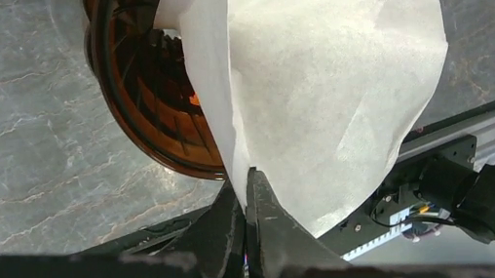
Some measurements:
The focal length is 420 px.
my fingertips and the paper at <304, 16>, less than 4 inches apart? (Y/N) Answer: Y
